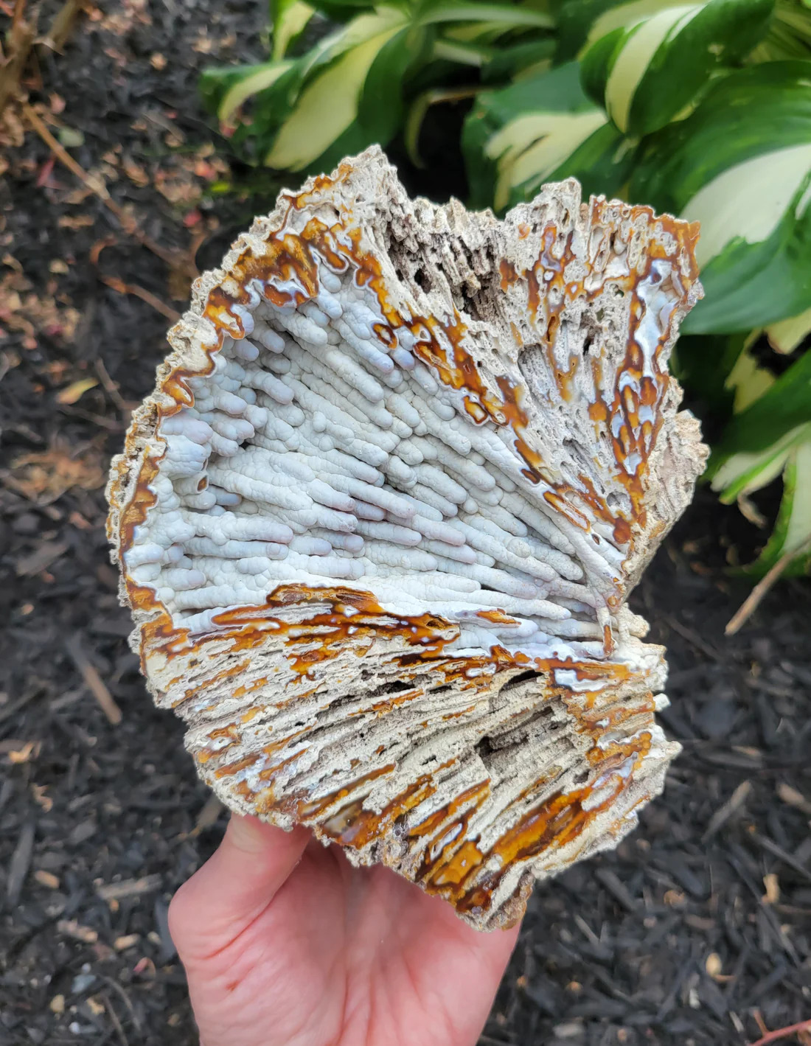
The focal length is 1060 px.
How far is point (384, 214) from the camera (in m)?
0.287
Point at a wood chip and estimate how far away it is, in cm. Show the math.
Position in the image: (94, 681)
Edge pixels: (69, 639), (119, 723)
Span in pixels = sqrt((119 - 69)^2 + (723 - 639)^2) = 98 px
Actual span ≈ 4.0 cm
Distance from the camera = focal length * actual span / span in pixels = 1060 * 4.0 / 98 = 43.3 cm
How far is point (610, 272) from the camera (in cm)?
31.2
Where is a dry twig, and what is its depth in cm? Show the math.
Position in the image: (104, 194)
Edge pixels: (22, 109), (189, 270)
Span in pixels = sqrt((189 - 22)^2 + (270 - 109)^2) = 232 px
Actual span ≈ 10.6 cm
Distance from the camera = focal length * actual span / span in pixels = 1060 * 10.6 / 232 = 48.4 cm
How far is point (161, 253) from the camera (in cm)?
47.9
